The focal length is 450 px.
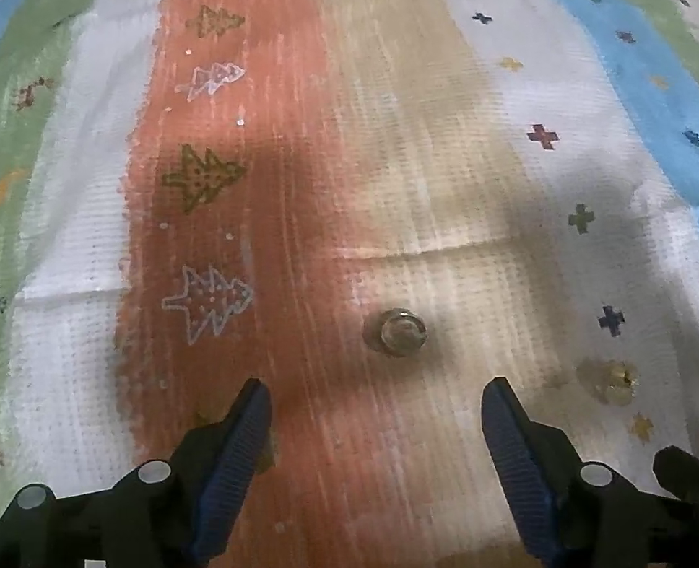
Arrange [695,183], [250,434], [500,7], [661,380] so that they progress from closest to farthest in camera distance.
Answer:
1. [250,434]
2. [661,380]
3. [695,183]
4. [500,7]

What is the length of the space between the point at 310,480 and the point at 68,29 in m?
0.356

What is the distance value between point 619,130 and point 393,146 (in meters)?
0.152

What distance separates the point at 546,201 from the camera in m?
0.212

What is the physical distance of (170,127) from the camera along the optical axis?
218 millimetres

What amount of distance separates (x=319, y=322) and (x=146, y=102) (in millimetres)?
165

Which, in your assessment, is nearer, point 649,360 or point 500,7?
point 649,360

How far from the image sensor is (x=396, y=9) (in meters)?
0.265

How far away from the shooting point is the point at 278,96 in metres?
0.230

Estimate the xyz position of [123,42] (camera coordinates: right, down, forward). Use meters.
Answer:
(-0.158, -0.165, 0.245)

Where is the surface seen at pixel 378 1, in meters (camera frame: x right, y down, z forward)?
(0.017, -0.199, 0.267)

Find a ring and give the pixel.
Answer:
[396,331]

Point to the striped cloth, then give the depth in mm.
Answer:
[7,163], 211 mm

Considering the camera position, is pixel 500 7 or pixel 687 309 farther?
pixel 500 7

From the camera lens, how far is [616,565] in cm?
5.0

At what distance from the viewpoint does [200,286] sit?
0.189m

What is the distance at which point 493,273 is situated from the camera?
0.199 metres

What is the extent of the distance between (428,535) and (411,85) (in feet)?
0.762

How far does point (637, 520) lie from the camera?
0.058m
